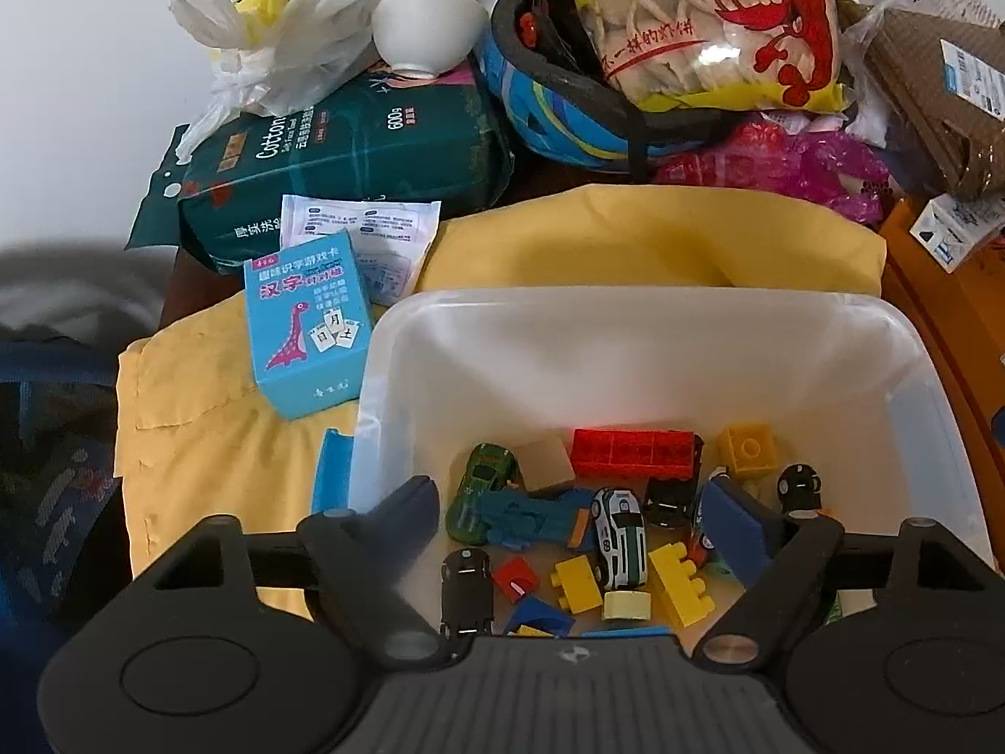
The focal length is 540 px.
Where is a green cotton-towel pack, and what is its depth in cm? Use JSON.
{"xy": [344, 160], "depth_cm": 35.2}
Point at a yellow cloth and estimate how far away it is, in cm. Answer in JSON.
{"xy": [207, 427], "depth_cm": 29.5}
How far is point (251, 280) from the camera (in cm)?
30.7
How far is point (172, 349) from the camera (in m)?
0.311
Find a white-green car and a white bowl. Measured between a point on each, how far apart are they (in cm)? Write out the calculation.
White-green car: at (621, 535), depth ~ 29.4 cm
White bowl: at (423, 27), depth ~ 35.1 cm
Gap across the image ~ 38.6 cm
Depth gap = 35.1 - 29.4 = 5.7 cm
Straight-line distance = sqrt(gap across the image**2 + depth gap**2) = sqrt(38.6**2 + 5.7**2) = 39.0 cm
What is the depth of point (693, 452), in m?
0.321
